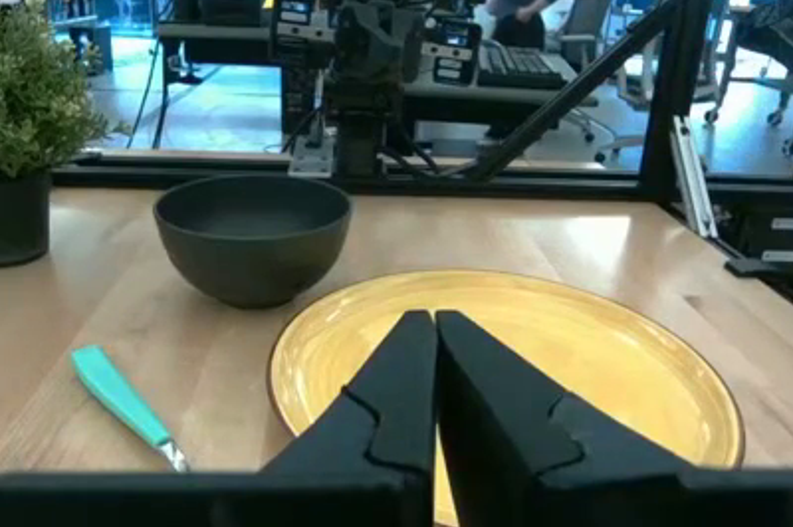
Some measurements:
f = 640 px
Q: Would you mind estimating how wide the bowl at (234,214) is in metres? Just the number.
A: 0.13
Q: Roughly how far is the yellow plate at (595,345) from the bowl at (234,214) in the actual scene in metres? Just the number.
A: 0.31
